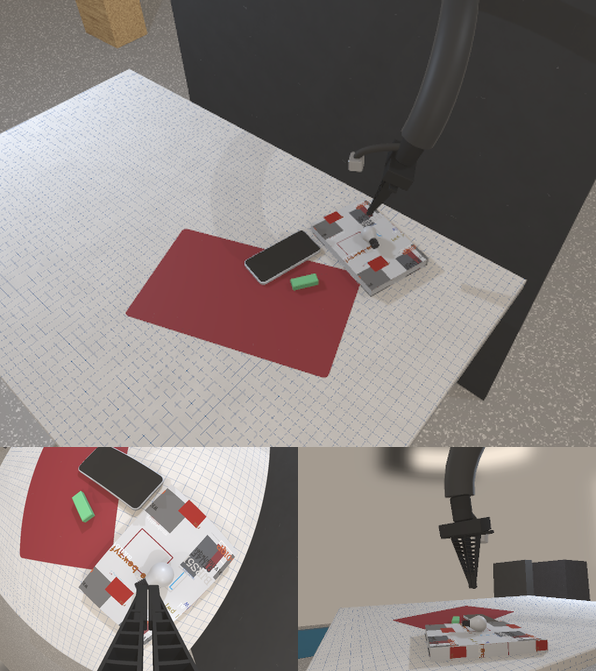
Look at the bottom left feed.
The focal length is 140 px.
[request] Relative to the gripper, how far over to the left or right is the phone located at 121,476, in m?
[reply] That's 0.044 m left.
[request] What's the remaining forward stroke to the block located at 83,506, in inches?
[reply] 5.3 in forward.
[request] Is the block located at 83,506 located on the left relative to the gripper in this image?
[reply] yes
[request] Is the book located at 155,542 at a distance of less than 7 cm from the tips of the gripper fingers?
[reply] no
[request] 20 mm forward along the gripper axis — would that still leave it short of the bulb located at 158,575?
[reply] yes
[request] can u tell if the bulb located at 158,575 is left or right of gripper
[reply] Right, no doubt.
